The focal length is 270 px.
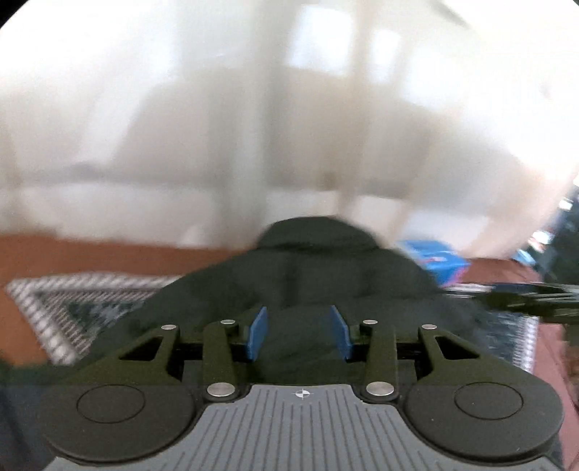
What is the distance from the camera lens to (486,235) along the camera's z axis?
0.561m

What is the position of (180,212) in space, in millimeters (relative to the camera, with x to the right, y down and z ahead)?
(-188, -55, 416)

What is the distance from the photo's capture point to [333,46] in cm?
27.8

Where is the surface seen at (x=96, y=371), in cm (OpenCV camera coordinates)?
(-5.5, 3.5, 5.5)

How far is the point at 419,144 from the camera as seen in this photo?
39.0 centimetres

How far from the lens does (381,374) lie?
0.205 feet

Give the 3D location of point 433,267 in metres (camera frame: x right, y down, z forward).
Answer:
(0.239, 0.037, 0.423)

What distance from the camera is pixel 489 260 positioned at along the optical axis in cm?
59.2

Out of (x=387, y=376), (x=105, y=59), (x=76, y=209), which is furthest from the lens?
(x=76, y=209)

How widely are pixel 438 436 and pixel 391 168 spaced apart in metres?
0.429

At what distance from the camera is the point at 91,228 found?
39.8 cm

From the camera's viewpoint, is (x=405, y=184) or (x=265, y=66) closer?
(x=265, y=66)

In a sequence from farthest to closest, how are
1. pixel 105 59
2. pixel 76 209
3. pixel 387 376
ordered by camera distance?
1. pixel 76 209
2. pixel 105 59
3. pixel 387 376

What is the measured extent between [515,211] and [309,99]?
0.599 metres

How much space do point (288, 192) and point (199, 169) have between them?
14.3 centimetres

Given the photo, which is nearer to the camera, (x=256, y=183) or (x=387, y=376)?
(x=387, y=376)

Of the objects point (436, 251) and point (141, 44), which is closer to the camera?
point (141, 44)

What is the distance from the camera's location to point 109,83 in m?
0.242

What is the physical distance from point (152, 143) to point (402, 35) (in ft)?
1.260

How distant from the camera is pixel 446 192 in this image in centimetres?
46.3

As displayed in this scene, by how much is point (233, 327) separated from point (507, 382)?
0.091 metres

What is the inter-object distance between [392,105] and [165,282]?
428 millimetres

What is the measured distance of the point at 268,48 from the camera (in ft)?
0.883
